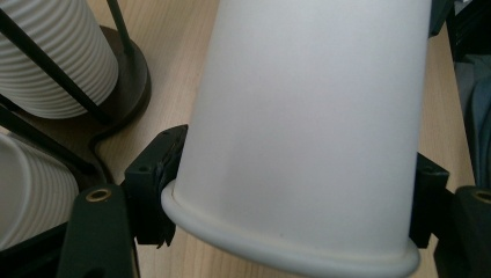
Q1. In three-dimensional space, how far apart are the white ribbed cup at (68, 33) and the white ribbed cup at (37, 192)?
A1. 8.7cm

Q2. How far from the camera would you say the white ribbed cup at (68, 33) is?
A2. 13.7cm

